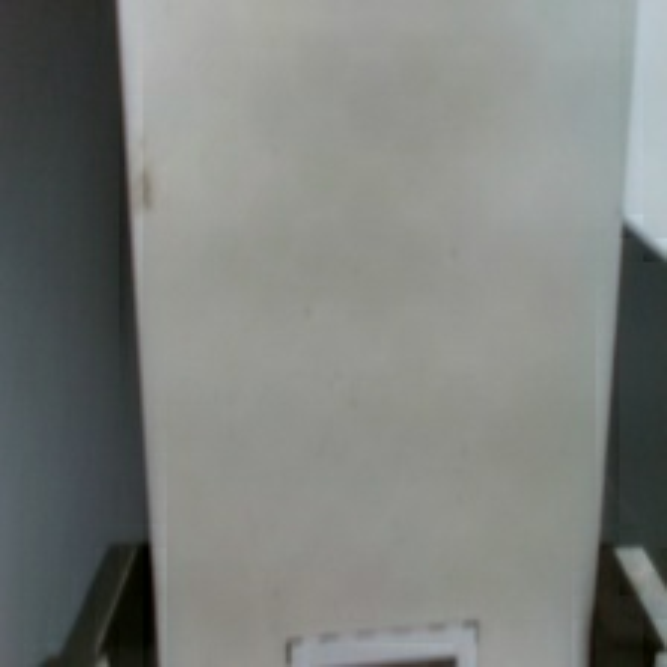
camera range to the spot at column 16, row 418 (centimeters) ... 10.1
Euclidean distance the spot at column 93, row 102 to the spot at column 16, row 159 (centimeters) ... 1.7
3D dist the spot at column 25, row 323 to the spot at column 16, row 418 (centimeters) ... 1.2
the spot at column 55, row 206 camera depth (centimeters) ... 9.8
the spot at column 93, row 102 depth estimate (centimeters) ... 9.7
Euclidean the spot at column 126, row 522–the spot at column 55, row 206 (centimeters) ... 4.1
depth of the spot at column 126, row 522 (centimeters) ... 10.6
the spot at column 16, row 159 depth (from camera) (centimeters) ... 9.6
